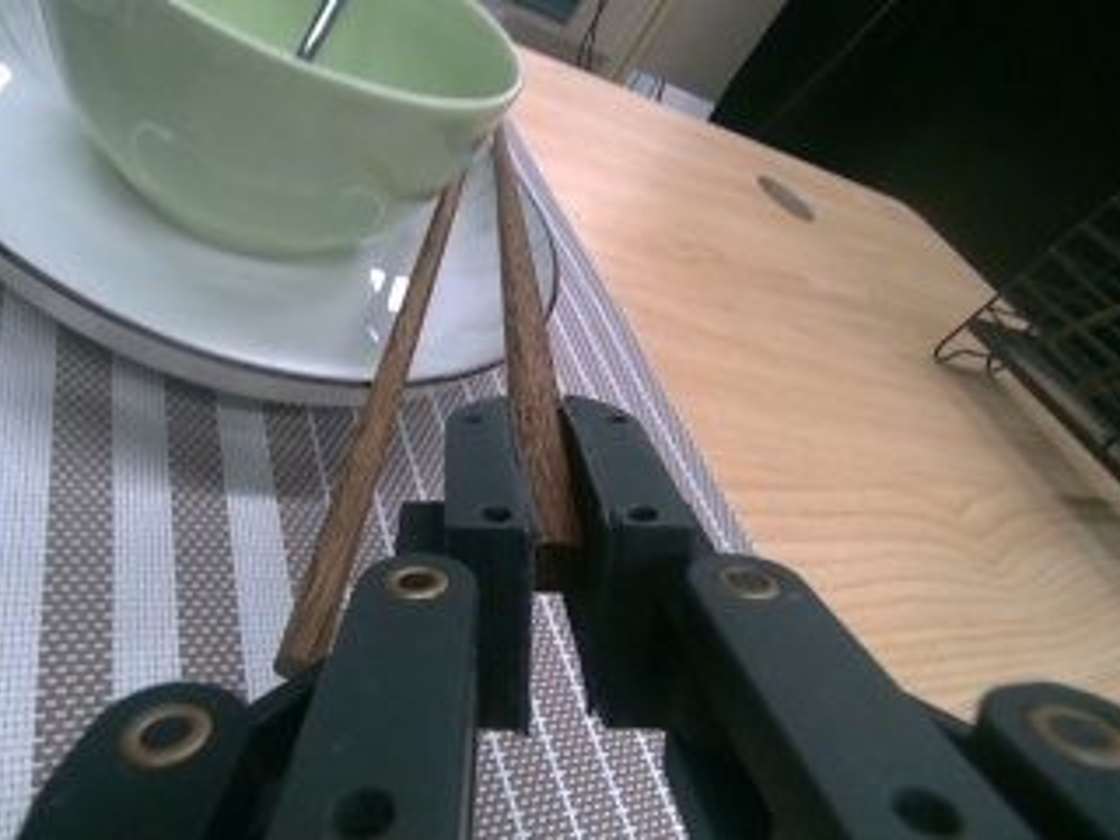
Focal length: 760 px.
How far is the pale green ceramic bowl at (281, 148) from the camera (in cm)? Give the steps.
Actual span ≈ 9.4 cm
Edges: (89, 127), (491, 127)
Span in pixels = 491 - 89 = 402 px
Distance = focal length × actual span / span in pixels = 760 × 9.4 / 402 = 17.8 cm
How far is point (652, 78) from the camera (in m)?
1.728
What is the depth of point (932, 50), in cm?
139.4
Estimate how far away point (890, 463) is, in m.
0.326
